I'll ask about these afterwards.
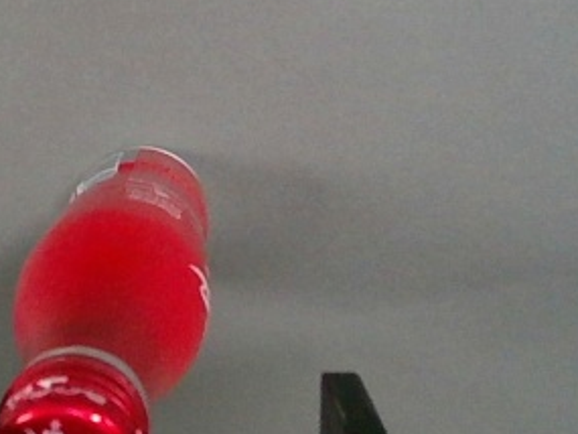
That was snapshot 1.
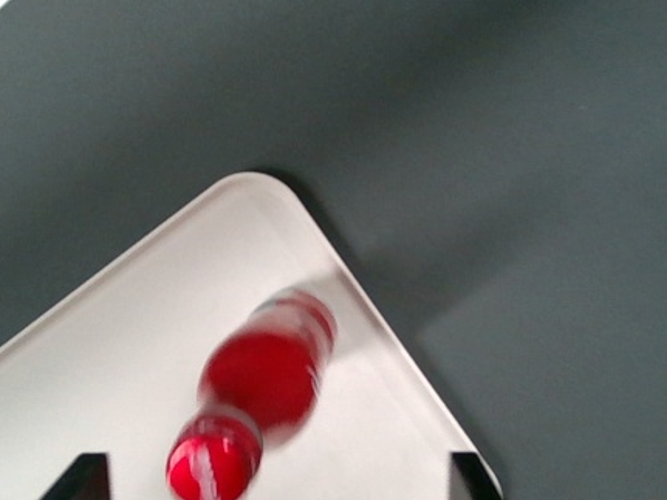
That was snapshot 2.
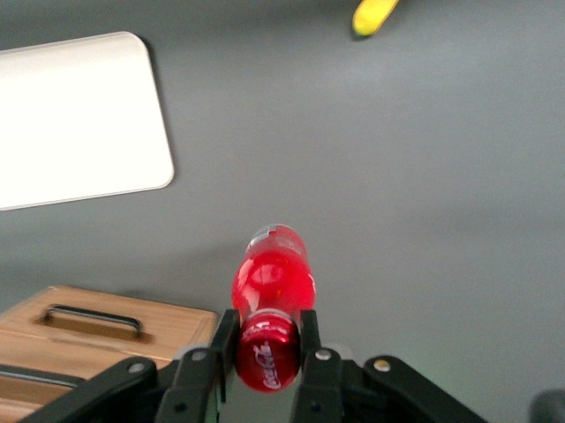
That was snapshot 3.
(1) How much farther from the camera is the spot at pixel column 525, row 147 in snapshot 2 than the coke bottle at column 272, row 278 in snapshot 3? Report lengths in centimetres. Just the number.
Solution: 16.8
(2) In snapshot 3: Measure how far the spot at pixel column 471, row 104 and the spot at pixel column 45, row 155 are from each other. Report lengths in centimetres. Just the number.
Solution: 77.0
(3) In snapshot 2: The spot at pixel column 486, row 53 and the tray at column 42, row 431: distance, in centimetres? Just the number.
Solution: 35.8
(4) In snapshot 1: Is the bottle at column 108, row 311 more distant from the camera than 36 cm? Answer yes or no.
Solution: No.
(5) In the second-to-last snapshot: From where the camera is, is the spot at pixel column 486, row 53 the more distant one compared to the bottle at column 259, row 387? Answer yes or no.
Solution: Yes.
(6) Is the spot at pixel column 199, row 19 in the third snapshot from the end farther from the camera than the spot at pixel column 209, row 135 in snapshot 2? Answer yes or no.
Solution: No.
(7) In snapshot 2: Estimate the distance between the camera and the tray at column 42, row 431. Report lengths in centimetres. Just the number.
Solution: 37.2
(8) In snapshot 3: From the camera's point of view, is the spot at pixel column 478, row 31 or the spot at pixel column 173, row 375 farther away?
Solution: spot at pixel column 478, row 31
